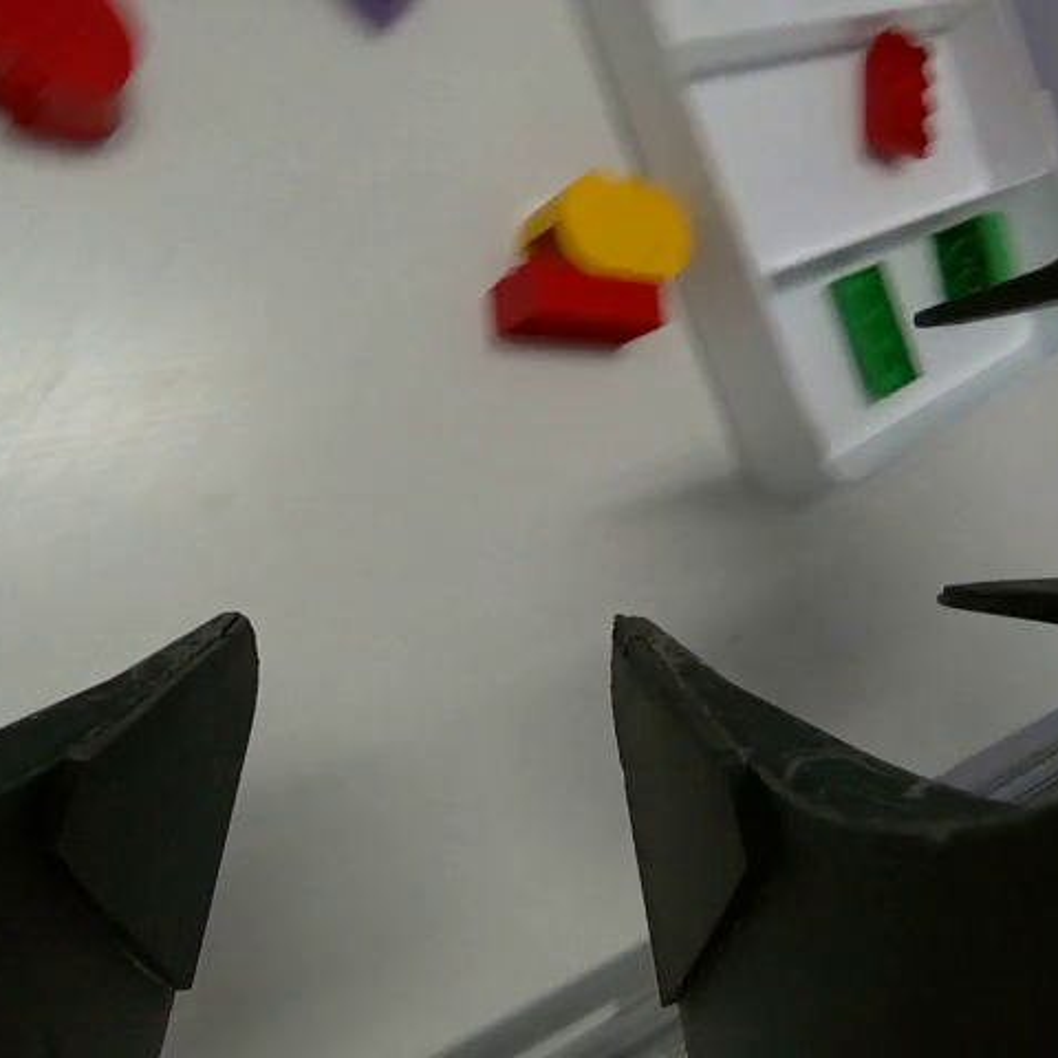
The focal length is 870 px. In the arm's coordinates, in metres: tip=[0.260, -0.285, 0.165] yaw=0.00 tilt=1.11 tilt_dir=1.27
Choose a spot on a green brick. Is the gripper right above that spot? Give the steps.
Green brick: pixel (862, 298)
Spot straight below the gripper: (210, 645)
Error right in the image ≈ 0.311 m
Error up in the image ≈ 0.176 m
Image right, in the arm's axes = (cos(yaw), sin(yaw)) = (cos(0.00), sin(0.00)) = (1.000, 0.000)
Image up, in the arm's axes = (-sin(yaw), cos(yaw)) = (0.000, 1.000)
Move = error right * image right + error up * image up = 0.311 * (1.000, 0.000) + 0.176 * (0.000, 1.000) = (0.311, 0.176) m
Goal = tip + move = (0.260, -0.285) + (0.311, 0.176) = (0.571, -0.109) m
Length of the move = sqrt(0.311^2 + 0.176^2) = 0.357 m
Lined up (within 0.02 m)? 0.357 >= 0.02, so no
